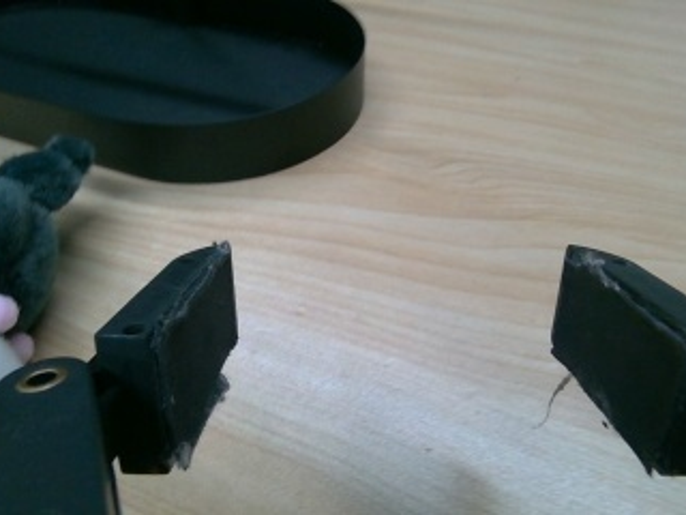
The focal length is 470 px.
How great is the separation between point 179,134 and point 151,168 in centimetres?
2.4

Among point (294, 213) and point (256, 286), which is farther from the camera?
point (294, 213)

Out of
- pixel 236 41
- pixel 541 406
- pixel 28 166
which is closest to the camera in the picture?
pixel 541 406

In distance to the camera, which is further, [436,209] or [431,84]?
[431,84]

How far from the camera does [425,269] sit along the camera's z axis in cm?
17.2

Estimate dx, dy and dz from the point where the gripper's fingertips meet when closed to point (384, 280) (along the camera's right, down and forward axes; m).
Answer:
(0.003, 0.002, 0.057)

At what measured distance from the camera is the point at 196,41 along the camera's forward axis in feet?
0.972

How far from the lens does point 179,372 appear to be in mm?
72

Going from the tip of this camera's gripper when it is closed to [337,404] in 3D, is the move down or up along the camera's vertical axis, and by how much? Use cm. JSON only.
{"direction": "down", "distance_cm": 3.7}

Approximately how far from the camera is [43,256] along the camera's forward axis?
0.144m

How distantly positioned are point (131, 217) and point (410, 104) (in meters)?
0.150

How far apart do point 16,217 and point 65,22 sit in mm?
247

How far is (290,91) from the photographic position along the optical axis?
255mm

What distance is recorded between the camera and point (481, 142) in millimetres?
226

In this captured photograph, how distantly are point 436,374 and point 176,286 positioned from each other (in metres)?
0.092

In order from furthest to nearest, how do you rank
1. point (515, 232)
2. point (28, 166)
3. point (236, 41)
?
point (236, 41) > point (515, 232) > point (28, 166)

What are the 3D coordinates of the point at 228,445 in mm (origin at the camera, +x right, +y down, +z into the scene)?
(-32, 52, 130)

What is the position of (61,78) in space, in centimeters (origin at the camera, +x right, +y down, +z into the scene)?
(-15.9, -10.1, 26.6)

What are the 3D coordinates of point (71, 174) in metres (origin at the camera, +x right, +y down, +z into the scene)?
(-0.094, -0.029, 0.164)

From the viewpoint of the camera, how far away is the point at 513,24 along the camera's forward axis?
31.9cm

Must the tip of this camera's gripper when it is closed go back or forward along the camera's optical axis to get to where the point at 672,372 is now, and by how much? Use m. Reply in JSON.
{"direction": "back", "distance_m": 0.049}

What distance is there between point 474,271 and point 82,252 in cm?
14.8

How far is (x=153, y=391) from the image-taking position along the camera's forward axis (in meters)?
0.067

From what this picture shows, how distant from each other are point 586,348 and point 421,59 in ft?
0.801

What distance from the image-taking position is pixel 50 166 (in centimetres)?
16.1

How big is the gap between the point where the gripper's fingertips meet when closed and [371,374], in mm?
44

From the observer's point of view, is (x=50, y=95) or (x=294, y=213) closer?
(x=294, y=213)
